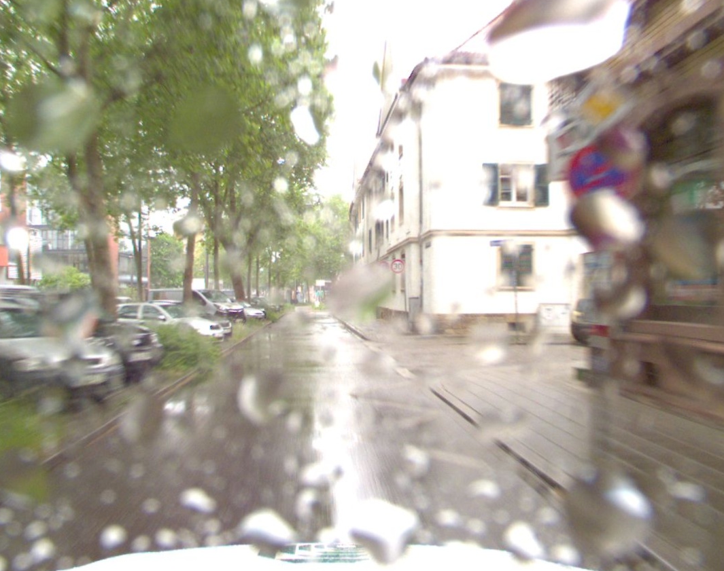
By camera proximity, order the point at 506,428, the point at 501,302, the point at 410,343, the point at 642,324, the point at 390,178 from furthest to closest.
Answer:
1. the point at 390,178
2. the point at 501,302
3. the point at 410,343
4. the point at 642,324
5. the point at 506,428

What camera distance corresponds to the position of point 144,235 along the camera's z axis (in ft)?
154

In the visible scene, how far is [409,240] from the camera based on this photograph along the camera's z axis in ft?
90.7

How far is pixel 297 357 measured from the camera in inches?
653

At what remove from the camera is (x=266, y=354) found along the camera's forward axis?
1785 cm

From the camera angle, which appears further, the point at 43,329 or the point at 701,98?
the point at 43,329

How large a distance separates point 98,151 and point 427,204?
13.2 meters

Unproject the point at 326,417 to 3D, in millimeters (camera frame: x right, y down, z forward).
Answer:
(-506, 1644, 8268)

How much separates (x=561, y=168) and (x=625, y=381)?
14.2 feet

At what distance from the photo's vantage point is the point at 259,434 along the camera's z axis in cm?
704

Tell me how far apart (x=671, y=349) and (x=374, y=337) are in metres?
16.4

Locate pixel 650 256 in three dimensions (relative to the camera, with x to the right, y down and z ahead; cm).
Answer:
(375, -38, 918)

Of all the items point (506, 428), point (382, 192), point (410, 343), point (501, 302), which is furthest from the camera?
point (382, 192)

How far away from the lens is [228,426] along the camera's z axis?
768 cm

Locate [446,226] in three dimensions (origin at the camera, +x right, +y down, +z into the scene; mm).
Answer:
(2894, -2116, 24561)

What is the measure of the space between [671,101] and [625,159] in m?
0.57

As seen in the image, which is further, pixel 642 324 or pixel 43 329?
pixel 642 324

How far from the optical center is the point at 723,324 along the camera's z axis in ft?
23.7

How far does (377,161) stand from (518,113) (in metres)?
34.9

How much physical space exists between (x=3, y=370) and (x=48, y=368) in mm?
540

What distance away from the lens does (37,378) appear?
7.67 meters

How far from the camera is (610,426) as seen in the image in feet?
24.1

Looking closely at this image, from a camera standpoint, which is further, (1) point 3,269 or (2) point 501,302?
(1) point 3,269
